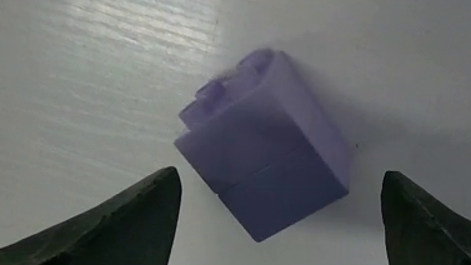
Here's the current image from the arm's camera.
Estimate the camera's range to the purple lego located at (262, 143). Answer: 5.0 inches, roughly.
